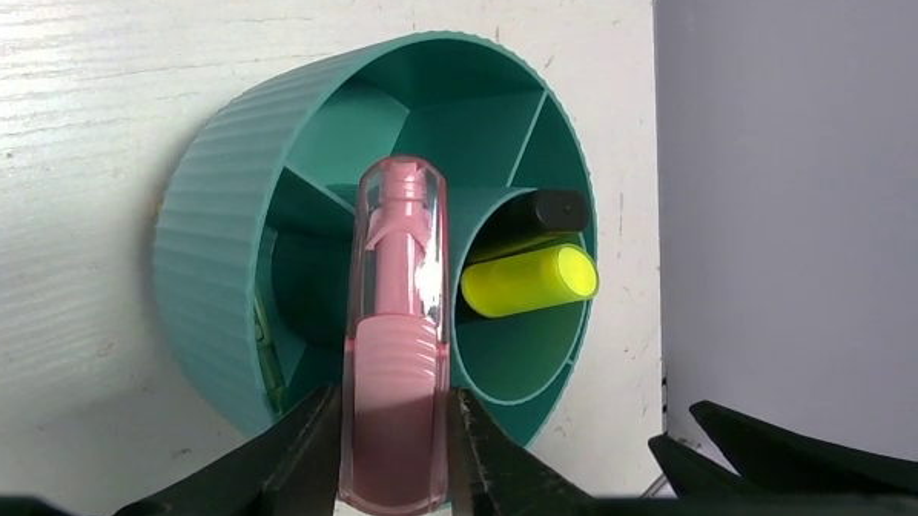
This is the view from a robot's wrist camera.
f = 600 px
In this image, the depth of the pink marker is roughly 14 cm.
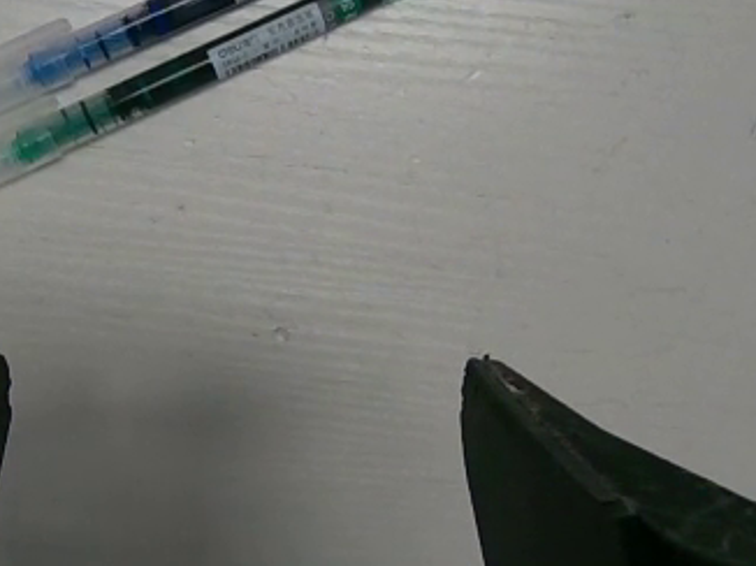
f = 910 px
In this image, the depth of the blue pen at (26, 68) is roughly 23 cm.
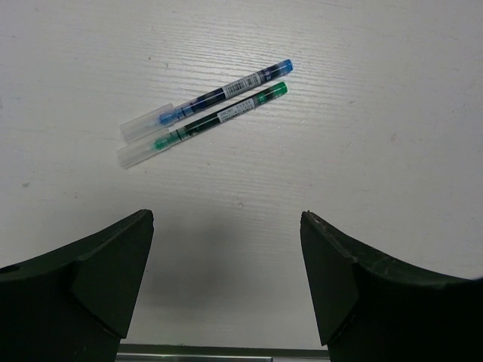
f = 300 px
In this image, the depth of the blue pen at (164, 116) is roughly 23 cm.
